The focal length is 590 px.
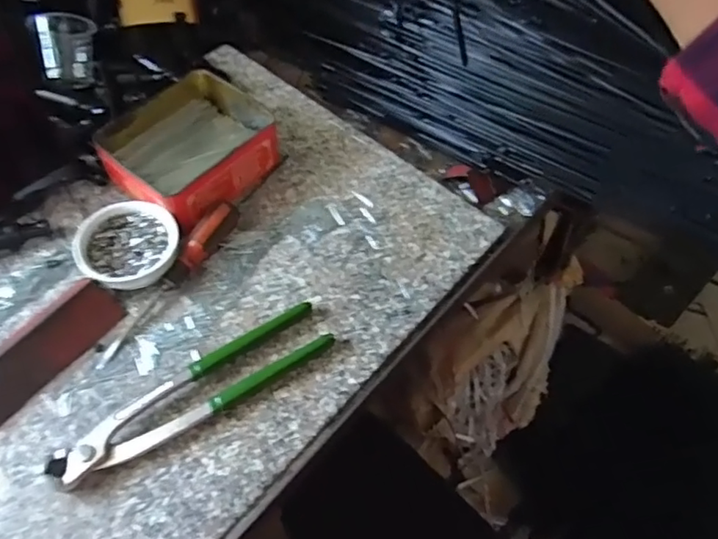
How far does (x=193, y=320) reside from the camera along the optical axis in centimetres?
43.8

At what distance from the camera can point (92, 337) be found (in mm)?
428

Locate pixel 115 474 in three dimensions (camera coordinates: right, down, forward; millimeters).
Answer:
(-157, 132, 377)

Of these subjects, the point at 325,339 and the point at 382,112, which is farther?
the point at 382,112

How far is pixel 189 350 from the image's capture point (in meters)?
0.425

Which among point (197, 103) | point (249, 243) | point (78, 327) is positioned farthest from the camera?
point (197, 103)

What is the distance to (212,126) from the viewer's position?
21.54 inches

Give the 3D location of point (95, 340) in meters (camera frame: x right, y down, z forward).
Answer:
(-0.193, 0.052, 0.428)

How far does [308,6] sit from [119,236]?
14.11 inches

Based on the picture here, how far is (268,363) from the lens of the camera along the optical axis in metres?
0.424

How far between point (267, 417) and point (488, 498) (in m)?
0.817

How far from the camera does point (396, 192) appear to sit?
1.704ft

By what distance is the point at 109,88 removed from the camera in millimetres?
515

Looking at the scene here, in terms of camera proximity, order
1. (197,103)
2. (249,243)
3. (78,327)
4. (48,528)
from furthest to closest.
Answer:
(197,103) → (249,243) → (78,327) → (48,528)

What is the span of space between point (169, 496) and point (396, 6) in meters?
0.506

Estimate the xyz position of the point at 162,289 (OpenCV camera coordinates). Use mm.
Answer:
(-150, 15, 448)

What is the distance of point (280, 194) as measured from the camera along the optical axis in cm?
51.0

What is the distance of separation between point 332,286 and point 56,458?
0.220 m

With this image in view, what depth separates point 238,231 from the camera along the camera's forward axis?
483 mm

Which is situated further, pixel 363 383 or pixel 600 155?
pixel 600 155

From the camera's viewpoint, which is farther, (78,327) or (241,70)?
(241,70)

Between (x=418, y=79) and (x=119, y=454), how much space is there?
41.8 centimetres

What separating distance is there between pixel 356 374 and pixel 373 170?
0.646 ft
